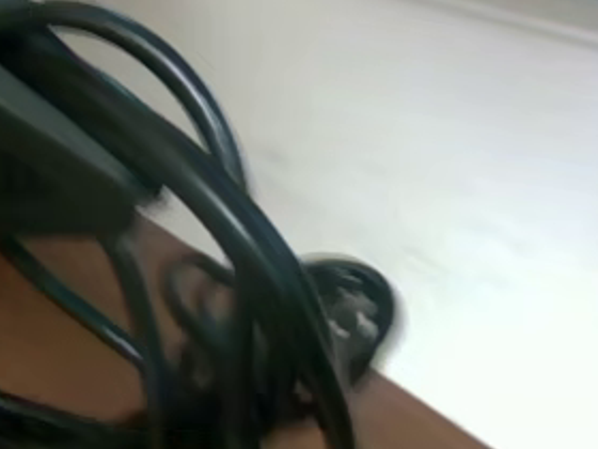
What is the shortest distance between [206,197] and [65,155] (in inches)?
1.03

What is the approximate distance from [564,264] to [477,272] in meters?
0.077

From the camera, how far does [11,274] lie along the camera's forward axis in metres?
0.768

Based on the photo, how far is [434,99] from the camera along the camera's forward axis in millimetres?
646

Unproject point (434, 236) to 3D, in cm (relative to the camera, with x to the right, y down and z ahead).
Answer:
(12.2, 1.2, 67.6)

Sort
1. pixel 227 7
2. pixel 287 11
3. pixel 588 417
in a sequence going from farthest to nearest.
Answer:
pixel 227 7, pixel 287 11, pixel 588 417

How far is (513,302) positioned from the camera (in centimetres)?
64.2

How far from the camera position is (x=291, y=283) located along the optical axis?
0.406ft

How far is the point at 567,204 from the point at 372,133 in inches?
7.34

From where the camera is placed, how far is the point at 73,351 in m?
0.679

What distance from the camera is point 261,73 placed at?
76.6 cm

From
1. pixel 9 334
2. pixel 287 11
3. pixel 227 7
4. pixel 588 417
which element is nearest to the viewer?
pixel 588 417

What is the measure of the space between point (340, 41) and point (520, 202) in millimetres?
226

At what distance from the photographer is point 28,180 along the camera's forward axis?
0.124 meters

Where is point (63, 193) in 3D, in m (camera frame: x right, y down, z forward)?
(-0.044, -0.006, 0.124)

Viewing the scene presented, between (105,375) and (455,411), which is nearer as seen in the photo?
(105,375)

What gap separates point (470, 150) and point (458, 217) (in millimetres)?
61

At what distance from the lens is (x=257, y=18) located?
0.753 meters

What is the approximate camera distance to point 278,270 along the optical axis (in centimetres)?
12.3

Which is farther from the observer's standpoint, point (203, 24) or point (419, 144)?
point (203, 24)

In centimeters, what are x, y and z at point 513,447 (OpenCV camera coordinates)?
(19.5, 20.8, 67.5)

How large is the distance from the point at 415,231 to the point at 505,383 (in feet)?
0.524
